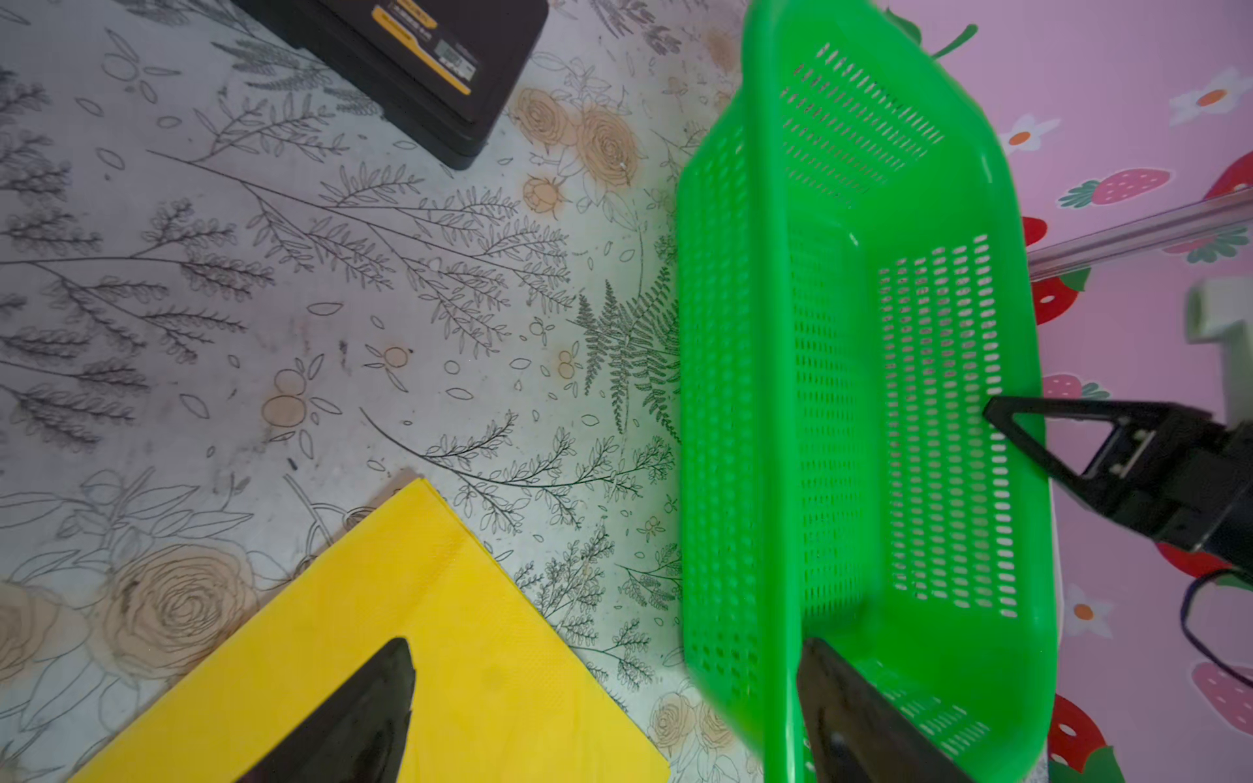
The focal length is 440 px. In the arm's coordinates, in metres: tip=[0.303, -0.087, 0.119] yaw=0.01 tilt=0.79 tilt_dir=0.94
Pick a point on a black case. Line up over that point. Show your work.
Black case: pixel (485, 34)
Going straight down, the gripper lands at: (467, 572)
Gap right in the picture ≈ -0.010 m, after correcting for the viewing angle (in raw pixels, the point is right of the landing spot)
Gap up in the picture ≈ 0.210 m
Picture right, in the arm's axes = (cos(yaw), sin(yaw)) = (cos(0.01), sin(0.01)) = (1.000, 0.010)
Picture up, in the arm's axes = (-sin(yaw), cos(yaw)) = (-0.010, 1.000)
Move = gap right × picture right + gap up × picture up = -0.010 × (1.000, 0.010) + 0.210 × (-0.010, 1.000) = (-0.012, 0.210) m
Goal = tip + move = (0.303, -0.087) + (-0.012, 0.210) = (0.291, 0.123) m
Distance to move = √((-0.012)² + 0.210²) = 0.210 m
Lined up before the move (within 0.02 m)? 0.210 ≥ 0.02, so no
